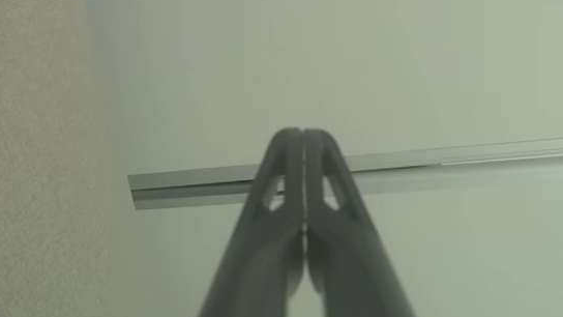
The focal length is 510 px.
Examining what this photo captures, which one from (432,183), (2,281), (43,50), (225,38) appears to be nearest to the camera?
(2,281)

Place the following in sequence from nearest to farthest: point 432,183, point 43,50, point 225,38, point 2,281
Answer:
point 2,281
point 43,50
point 225,38
point 432,183

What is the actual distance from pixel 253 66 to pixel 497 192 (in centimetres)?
45.9

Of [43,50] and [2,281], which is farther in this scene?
[43,50]

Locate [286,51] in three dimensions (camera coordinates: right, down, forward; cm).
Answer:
(0.8, -15.9, 73.4)

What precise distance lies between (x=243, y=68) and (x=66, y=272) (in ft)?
1.558

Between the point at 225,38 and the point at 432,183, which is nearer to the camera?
the point at 225,38

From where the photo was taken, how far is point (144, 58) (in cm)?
73.8

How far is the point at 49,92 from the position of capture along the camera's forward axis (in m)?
0.321

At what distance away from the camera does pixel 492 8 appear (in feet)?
2.309

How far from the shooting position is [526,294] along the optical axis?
932 mm

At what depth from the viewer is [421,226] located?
87.1 centimetres

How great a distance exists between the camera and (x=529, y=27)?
0.716m

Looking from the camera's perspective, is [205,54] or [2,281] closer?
[2,281]

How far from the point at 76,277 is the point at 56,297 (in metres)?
0.026

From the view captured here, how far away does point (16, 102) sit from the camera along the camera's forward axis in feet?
0.924

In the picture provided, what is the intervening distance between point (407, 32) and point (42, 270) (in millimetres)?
586

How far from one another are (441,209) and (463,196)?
4.3cm

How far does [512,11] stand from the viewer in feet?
2.313

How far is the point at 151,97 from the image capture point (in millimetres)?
765

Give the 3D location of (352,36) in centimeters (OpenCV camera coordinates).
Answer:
(10.5, -17.9, 72.4)

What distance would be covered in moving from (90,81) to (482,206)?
2.256 ft

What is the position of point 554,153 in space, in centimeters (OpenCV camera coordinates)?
(45.0, -0.7, 80.9)
